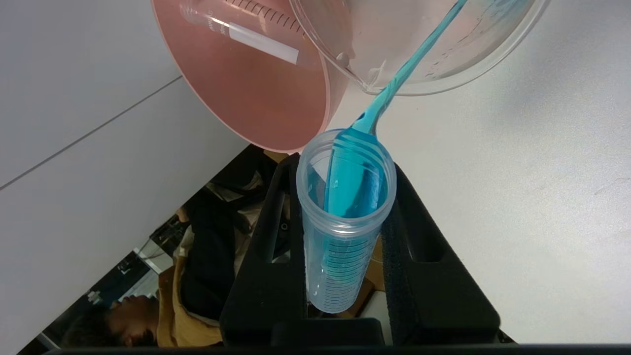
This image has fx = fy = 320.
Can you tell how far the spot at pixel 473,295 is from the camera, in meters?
About 0.07 m.

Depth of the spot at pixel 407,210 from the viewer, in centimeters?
About 10 cm.

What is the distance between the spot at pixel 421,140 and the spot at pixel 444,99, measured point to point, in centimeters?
About 4 cm.

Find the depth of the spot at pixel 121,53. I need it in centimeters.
About 31 cm.

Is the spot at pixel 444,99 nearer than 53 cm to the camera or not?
Yep.

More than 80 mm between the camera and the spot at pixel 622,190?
Yep.

